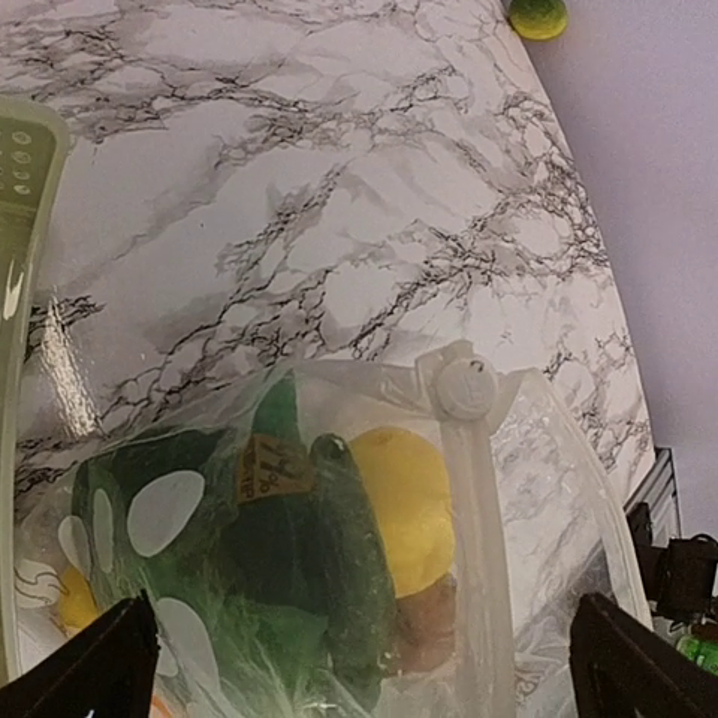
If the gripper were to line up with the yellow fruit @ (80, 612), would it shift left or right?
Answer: left
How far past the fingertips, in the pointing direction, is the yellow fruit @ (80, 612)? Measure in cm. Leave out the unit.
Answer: 8
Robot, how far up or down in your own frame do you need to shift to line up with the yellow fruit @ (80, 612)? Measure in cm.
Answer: down by 11
